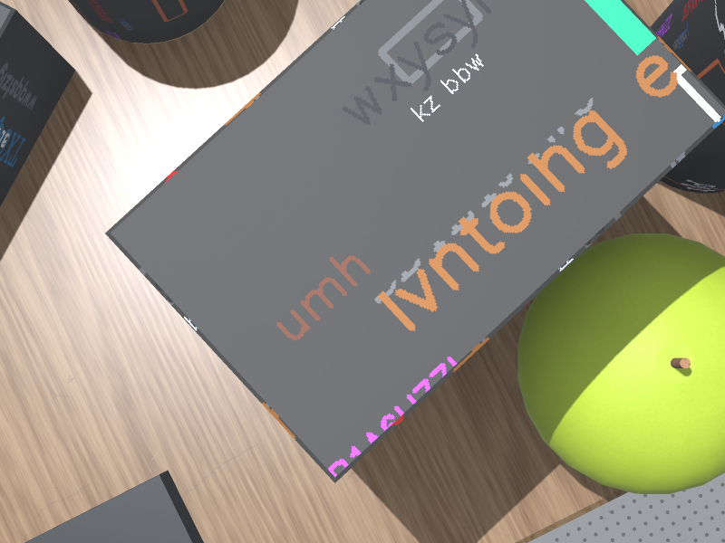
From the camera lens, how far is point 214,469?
39.4cm

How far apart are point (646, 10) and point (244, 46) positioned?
12.0 centimetres

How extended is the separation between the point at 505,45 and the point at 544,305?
0.123 metres

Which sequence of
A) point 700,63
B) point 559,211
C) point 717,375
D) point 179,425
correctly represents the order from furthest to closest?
point 179,425, point 717,375, point 700,63, point 559,211

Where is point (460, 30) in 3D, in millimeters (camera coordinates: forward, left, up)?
(244, -18, 43)

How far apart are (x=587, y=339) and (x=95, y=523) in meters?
0.145

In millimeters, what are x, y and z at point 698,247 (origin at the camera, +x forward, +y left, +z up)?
(352, -87, 6)

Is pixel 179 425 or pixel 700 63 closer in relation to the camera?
pixel 700 63

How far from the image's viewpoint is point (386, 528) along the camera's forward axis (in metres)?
0.393

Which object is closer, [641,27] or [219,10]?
[641,27]

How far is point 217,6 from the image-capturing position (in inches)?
15.58

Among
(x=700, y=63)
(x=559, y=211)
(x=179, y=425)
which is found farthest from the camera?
(x=179, y=425)

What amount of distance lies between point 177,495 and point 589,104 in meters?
0.197

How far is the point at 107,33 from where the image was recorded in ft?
1.295

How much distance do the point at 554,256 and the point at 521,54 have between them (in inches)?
1.45

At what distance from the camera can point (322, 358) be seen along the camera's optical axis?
24.0cm

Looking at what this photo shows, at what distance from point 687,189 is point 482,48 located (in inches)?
6.51

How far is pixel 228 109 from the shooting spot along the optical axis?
0.401 metres

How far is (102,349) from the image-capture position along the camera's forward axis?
1.300 ft

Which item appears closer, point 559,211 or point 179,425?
point 559,211

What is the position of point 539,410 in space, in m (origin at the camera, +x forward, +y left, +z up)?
(0.352, -0.046, -0.036)

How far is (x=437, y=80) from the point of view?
0.243 meters

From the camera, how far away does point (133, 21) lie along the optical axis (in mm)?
371
